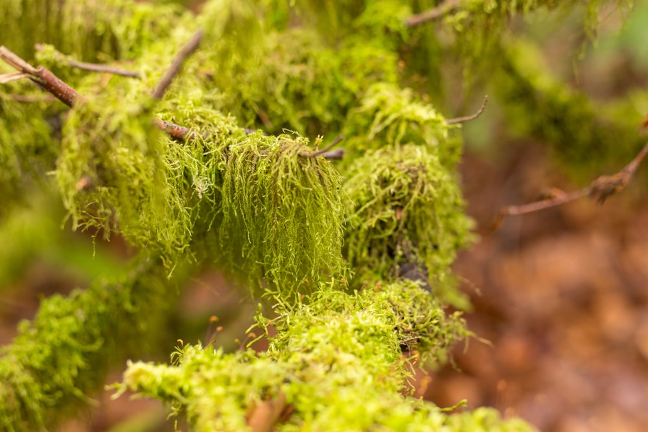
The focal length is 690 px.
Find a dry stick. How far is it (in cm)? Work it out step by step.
Pixel: (92, 65)
Edges: (34, 46), (138, 77)
Size in the image = sqrt((138 - 34)**2 + (77 - 46)**2) = 109 px
True size ~ 4.5 cm
Distance = focal length * true size / size in the image = 690 * 4.5 / 109 = 28.5 cm
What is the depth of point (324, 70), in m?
0.314
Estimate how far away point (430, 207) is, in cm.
26.7
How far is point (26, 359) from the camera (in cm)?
29.0
